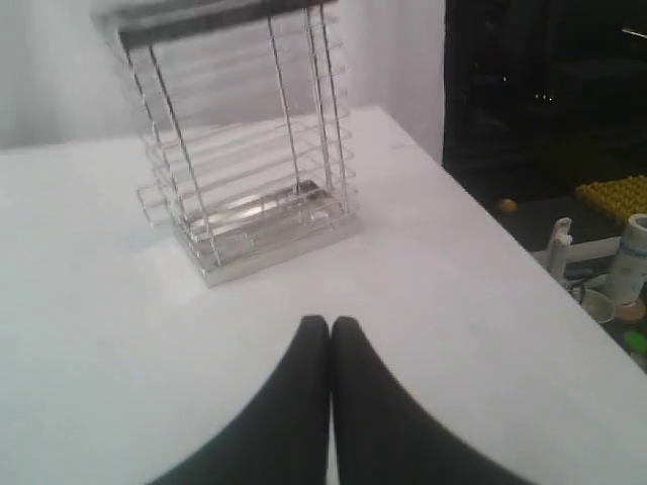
The actual distance between the spot at x=382, y=187 and the spot at x=146, y=361 is close to 29.5 cm.
In terms of distance to the camera, between the spot at x=382, y=187 and the spot at x=146, y=361 the larger belongs to the spot at x=382, y=187.
The actual distance between the spot at x=380, y=320 and the spot at x=615, y=23 is close to 166.3 cm.
